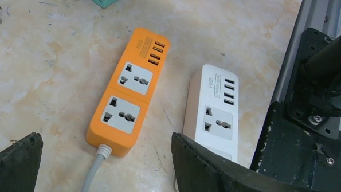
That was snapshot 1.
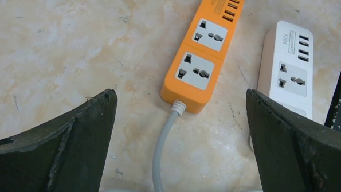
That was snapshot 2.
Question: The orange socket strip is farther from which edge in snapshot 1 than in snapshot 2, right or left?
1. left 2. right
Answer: 2.

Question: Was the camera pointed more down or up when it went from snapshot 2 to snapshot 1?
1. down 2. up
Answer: 2.

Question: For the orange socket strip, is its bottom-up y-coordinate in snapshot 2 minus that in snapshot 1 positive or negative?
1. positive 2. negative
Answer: 1.

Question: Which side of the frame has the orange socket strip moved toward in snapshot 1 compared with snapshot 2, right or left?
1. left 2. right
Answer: 1.

